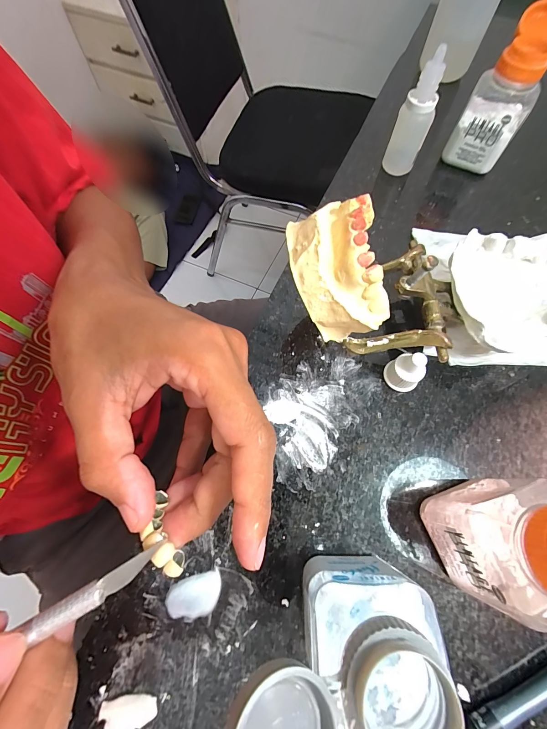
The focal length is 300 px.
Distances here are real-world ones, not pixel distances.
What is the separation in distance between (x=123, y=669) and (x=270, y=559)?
0.248 feet

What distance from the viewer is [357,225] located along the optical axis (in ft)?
0.382

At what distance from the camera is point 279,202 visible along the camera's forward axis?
0.750m

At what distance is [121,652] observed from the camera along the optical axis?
0.131m

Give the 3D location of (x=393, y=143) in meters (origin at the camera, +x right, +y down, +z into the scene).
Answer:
(0.094, -0.172, 0.230)

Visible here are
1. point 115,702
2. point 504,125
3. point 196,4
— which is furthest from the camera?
point 196,4

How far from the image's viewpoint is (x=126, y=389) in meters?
0.122

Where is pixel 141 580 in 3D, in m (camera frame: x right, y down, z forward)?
(-0.063, 0.103, 0.141)

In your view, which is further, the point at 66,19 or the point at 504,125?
the point at 66,19

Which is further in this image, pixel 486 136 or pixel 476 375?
pixel 486 136

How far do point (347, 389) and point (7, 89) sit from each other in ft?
0.974

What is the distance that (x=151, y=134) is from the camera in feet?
4.002

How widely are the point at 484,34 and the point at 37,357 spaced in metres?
0.507

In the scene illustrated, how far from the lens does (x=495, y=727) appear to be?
0.116 m

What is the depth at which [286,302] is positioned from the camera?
19.9 cm

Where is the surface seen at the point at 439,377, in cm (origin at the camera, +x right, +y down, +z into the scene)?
(10.0, 0.8, 17.8)

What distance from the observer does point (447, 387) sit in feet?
0.574

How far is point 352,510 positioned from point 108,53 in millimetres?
1570

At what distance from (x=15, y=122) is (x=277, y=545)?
1.022ft

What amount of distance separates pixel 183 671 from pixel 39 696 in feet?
0.197

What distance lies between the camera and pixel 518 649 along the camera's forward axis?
130mm

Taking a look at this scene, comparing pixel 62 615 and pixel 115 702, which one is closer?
pixel 62 615

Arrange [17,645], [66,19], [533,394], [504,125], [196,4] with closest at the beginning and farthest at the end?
[17,645], [533,394], [504,125], [196,4], [66,19]
